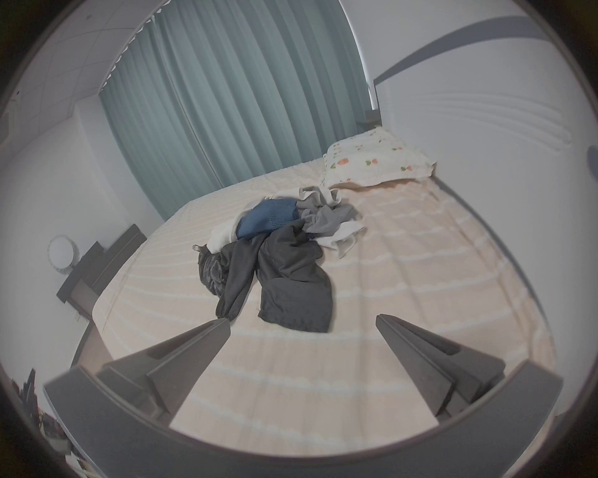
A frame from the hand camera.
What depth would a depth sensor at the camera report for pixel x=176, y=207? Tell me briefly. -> Depth: 2.14 metres.
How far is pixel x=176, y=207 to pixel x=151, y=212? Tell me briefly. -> Straight line: 0.60 metres.
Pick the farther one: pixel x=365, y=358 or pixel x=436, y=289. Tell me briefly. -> I'd go with pixel x=436, y=289.
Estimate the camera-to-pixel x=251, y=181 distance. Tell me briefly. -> Close to 1.23 metres.
